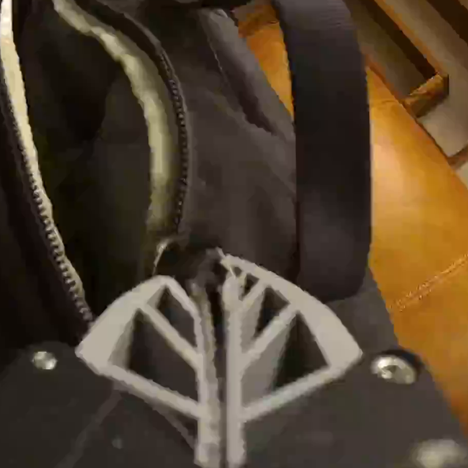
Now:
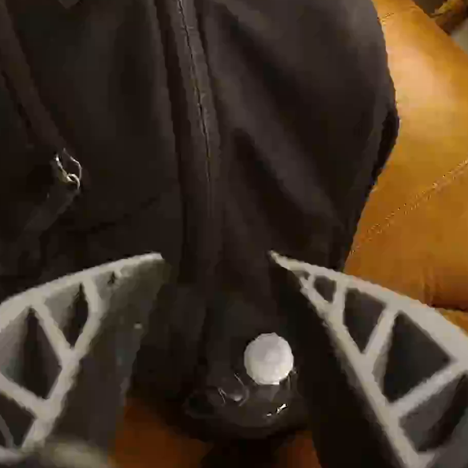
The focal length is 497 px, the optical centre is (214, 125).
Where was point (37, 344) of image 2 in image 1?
on the gripper
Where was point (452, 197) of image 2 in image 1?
[415, 318]
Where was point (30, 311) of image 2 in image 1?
on the gripper
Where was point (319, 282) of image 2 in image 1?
on the gripper
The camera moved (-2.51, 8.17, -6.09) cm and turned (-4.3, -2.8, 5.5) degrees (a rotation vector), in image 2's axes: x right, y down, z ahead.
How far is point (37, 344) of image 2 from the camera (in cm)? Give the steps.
Match in image 1: it moves with the camera, so can't triangulate
Depth by eye ≈ 8.1 cm
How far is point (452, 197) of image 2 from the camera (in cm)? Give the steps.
Match in image 1: (415, 318)
Lens distortion: too large to triangulate
Depth by eye ≈ 73.3 cm
